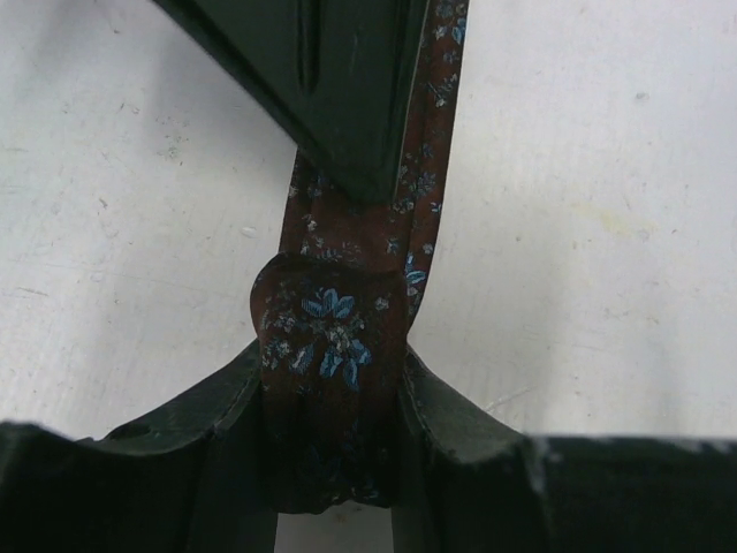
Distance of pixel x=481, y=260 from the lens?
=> 6.4 inches.
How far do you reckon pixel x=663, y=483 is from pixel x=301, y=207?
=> 5.5 inches.
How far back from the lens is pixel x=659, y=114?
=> 7.2 inches.
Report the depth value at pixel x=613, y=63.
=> 7.4 inches.
